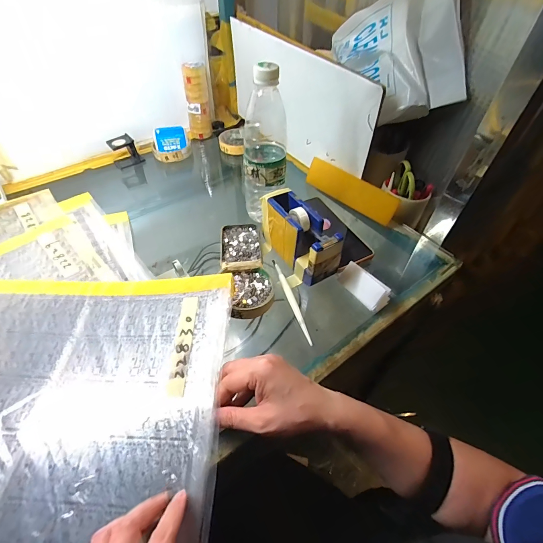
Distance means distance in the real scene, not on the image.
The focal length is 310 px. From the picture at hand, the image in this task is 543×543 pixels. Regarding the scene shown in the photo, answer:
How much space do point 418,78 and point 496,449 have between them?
1127mm

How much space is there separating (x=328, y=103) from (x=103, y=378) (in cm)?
53.7

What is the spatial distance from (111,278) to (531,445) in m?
1.204

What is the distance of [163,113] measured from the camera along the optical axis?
834mm

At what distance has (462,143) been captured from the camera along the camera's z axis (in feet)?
1.611

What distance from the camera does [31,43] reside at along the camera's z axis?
73.2cm

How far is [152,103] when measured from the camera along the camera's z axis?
2.706 ft

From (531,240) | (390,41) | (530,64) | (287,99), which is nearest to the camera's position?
(530,64)

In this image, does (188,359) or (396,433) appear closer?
(396,433)

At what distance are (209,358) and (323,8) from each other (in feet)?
2.437

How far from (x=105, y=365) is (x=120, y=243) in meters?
0.206

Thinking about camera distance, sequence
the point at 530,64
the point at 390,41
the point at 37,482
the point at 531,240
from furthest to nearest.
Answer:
the point at 531,240, the point at 390,41, the point at 530,64, the point at 37,482

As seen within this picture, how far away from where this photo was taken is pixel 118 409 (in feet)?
1.056

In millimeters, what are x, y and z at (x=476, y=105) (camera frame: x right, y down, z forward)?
(300, -242, 454)

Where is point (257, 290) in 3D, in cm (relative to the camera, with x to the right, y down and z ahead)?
(-2.0, 2.7, 42.6)

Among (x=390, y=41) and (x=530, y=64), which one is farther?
(x=390, y=41)

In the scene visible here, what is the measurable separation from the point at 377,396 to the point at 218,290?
101.2cm

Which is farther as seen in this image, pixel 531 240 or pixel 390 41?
pixel 531 240

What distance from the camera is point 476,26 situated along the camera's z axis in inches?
16.91

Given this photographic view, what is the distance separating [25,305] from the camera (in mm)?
406

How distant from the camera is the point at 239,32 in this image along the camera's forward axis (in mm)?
646

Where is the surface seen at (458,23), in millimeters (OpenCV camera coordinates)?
(258, -341, 429)

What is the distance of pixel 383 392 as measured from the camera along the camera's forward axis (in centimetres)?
115.7
